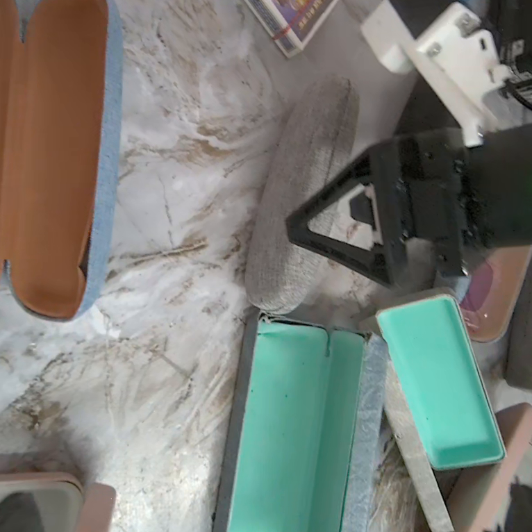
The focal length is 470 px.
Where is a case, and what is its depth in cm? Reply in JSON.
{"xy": [305, 420], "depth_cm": 33.9}
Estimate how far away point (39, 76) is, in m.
0.238
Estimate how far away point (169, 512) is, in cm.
29.7
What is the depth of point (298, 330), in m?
0.336
